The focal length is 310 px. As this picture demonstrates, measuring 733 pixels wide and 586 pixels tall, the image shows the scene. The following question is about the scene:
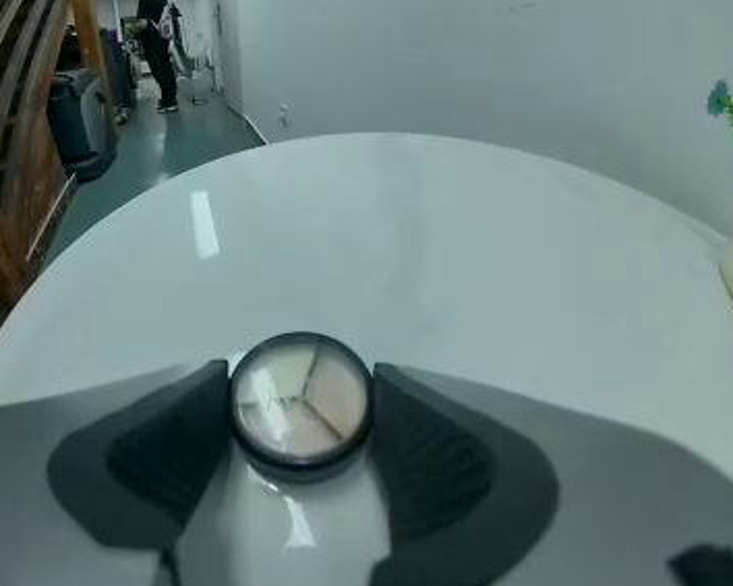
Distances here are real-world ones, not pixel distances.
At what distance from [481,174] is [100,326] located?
1.035 ft

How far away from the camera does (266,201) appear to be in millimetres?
209

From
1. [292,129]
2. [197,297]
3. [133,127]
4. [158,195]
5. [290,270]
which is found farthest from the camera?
[133,127]

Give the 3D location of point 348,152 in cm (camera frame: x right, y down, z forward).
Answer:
(-1.4, -13.8, 28.9)

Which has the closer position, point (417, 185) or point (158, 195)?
point (158, 195)

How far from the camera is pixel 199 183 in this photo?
0.716ft

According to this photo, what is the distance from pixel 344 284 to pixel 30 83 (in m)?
1.98

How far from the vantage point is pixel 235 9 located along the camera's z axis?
1.66 meters

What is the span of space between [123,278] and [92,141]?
2.21 metres

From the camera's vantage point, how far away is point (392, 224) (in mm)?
207

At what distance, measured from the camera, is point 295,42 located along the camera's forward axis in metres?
1.07

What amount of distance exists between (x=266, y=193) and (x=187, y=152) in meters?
2.30

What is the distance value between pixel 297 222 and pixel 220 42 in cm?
359.9

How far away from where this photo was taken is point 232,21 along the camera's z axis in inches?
69.78

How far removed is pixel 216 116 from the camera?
251.7cm

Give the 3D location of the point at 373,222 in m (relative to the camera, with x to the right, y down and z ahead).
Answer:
(0.006, -0.046, 0.206)

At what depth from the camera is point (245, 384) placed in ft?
0.33

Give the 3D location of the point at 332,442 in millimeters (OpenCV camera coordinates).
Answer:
(-10, 47, 99)

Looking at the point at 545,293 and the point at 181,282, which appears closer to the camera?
the point at 181,282

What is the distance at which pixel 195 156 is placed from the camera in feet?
6.10

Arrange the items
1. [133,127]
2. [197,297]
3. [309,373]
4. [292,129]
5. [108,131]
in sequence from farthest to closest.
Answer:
[133,127] → [108,131] → [292,129] → [197,297] → [309,373]

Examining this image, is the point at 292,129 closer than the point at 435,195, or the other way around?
the point at 435,195

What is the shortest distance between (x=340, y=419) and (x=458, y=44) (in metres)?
0.67
